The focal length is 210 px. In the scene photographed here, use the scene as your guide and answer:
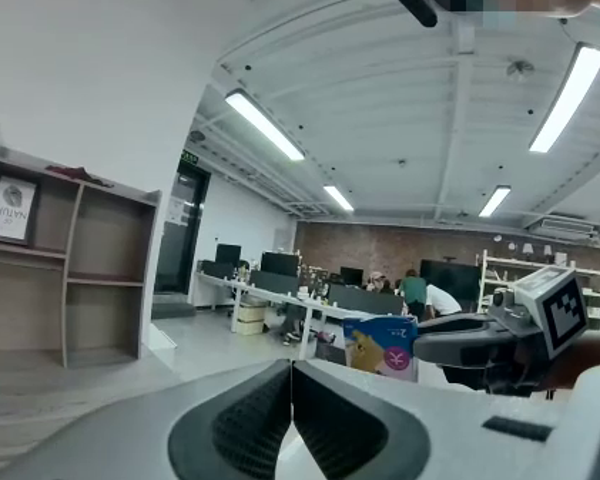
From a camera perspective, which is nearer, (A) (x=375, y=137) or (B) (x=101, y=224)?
(B) (x=101, y=224)

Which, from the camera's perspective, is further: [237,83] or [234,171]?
[234,171]

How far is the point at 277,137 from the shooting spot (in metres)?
2.166

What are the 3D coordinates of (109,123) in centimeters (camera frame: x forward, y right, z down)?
(55.2, -65.7, -42.9)

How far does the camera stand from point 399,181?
3497 millimetres

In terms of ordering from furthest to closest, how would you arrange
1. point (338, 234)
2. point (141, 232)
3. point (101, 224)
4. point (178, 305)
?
point (338, 234), point (178, 305), point (141, 232), point (101, 224)

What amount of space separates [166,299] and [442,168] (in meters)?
4.796

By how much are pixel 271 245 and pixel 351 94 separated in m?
3.859

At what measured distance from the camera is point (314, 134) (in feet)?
8.922

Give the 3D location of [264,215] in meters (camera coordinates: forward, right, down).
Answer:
(4.969, -0.826, -0.573)

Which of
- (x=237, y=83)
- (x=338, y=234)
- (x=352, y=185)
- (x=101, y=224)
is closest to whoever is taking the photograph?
(x=101, y=224)

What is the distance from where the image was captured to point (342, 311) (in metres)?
2.169

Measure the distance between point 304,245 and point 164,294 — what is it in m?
3.336

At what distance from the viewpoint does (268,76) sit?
1828 mm

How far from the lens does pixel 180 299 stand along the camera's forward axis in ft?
10.997

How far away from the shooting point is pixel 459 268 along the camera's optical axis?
12.546ft

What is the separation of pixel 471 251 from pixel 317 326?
141.71 inches

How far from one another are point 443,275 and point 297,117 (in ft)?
12.962

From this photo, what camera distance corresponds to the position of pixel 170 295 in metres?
3.246

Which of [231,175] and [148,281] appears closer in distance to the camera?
[148,281]

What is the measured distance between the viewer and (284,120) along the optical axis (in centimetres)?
250.5

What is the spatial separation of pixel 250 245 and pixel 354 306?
2.968m

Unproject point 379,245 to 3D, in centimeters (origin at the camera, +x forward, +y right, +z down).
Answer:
(474.1, 180.2, 11.4)
